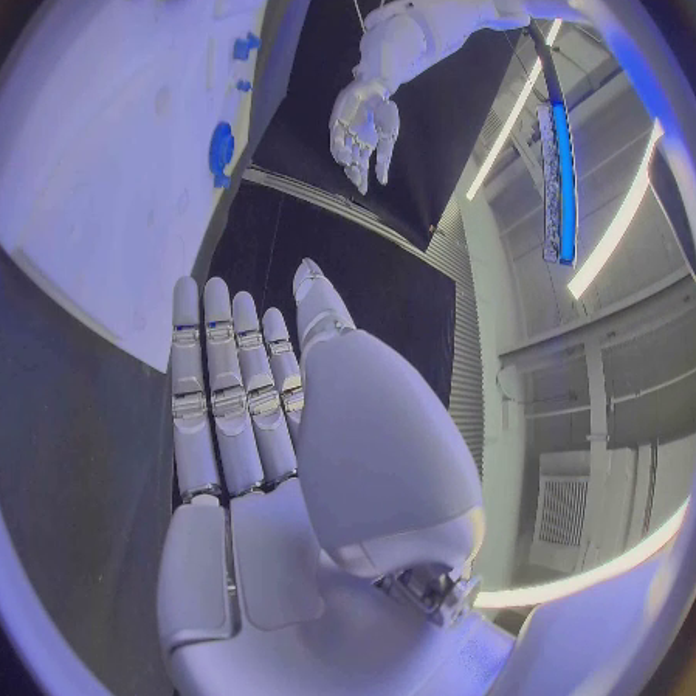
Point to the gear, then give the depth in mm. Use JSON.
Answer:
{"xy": [220, 151], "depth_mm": 202}

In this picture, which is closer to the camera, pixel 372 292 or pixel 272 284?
pixel 272 284

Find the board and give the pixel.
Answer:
(98, 180)

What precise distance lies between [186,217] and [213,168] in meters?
0.078

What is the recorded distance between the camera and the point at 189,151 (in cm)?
14.9

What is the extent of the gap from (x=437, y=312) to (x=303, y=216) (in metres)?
0.921

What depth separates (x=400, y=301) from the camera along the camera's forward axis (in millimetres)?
1107

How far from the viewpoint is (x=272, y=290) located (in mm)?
776

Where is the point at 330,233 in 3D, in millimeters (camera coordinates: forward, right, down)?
(943, -79, -437)

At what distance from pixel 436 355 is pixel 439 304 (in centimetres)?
28.2

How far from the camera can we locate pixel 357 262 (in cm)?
99.6

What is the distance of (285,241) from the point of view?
2.711ft

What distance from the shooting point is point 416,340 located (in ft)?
3.719

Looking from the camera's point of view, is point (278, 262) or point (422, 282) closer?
point (278, 262)

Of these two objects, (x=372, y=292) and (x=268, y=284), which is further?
(x=372, y=292)

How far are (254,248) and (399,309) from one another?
743 mm

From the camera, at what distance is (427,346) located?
1.177 metres

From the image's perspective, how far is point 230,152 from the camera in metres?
0.225

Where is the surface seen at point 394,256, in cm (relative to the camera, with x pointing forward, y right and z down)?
(113.1, 26.4, -41.2)
